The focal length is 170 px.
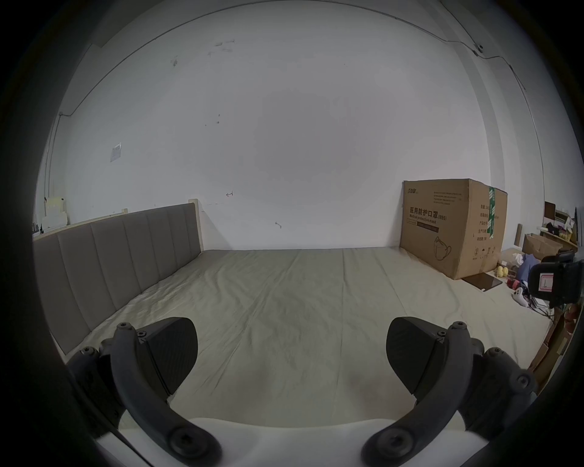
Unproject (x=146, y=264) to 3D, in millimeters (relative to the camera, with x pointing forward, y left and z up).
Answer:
(608, 682, -145)

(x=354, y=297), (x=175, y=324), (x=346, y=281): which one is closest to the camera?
(x=175, y=324)

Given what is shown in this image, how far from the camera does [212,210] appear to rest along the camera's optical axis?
115.8 cm

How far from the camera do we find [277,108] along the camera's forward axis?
983 millimetres

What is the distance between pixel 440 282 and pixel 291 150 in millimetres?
1149

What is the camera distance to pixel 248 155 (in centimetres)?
107.0

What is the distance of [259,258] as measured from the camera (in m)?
1.009

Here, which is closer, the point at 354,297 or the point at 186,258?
the point at 354,297

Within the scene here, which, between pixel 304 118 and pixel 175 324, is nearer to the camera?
pixel 175 324

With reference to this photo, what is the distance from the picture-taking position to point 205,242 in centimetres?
121.1

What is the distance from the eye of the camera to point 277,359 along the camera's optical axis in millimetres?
343

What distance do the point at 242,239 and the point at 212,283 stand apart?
1.749ft

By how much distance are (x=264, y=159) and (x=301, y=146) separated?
10.36 inches

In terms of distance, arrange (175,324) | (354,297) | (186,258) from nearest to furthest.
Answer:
(175,324) → (354,297) → (186,258)

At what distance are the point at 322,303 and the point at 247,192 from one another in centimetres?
87.1

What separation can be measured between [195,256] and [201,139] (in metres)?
0.852

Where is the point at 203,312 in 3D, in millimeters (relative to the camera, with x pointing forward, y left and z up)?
(501, 306, -269)

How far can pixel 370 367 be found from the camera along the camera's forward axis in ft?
0.959

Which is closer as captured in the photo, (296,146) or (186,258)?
(186,258)

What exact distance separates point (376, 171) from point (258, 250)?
993 millimetres

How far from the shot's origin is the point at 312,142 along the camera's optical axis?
1.041 m

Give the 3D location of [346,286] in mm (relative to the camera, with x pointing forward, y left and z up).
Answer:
(668, -224, -217)

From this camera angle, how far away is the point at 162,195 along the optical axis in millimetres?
1133
